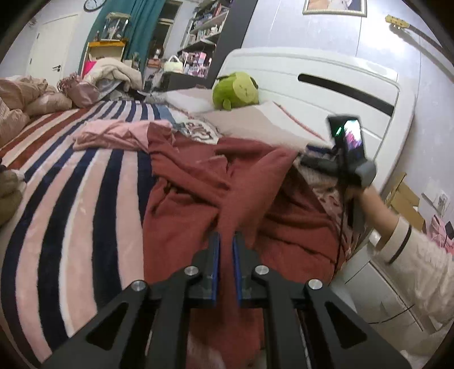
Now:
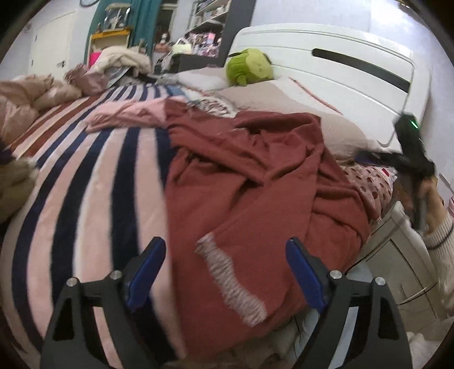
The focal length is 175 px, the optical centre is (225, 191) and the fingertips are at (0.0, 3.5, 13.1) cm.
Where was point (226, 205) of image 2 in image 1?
[198, 238]
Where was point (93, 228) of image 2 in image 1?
[77, 250]
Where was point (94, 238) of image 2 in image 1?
[78, 261]
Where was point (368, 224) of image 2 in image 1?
[342, 251]
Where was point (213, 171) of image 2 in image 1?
[190, 202]
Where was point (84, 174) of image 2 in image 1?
[70, 195]
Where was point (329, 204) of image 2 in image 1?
[301, 233]
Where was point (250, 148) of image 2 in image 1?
[227, 179]
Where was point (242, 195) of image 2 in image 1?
[215, 227]
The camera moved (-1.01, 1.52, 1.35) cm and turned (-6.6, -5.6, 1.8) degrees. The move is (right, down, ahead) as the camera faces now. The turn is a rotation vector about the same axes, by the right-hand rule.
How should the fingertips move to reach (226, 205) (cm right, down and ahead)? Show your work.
Match in image 1: (198, 238)
Lens distortion: too large to triangulate
Depth ≈ 18.2 cm
Right of the camera = (x − centre x) × depth ÷ focal length = (226 − 225) × 18.2 ÷ 175 = 0.1 cm
Down from the camera = (y − centre y) × depth ÷ focal length = (205 − 191) × 18.2 ÷ 175 = 1.5 cm
Offset = (right, down, depth) − fingertips = (0.1, 1.5, 18.2) − (0.0, 3.5, 13.1) = (0.1, -2.0, 5.1) cm
Would closing now pinch that exact spot? no
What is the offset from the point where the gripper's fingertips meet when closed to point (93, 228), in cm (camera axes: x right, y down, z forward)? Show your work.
Match in image 1: (77, 250)
Lens distortion: too large to triangulate
Depth ≈ 13.8 cm
Right of the camera ≈ -13.5 cm
Down from the camera ≈ 3.8 cm
Offset = (right, down, depth) − fingertips = (-13.5, 3.8, 13.8) − (0.0, 3.5, 13.1) = (-13.5, 0.3, 0.7) cm
Would closing now pinch that exact spot? no
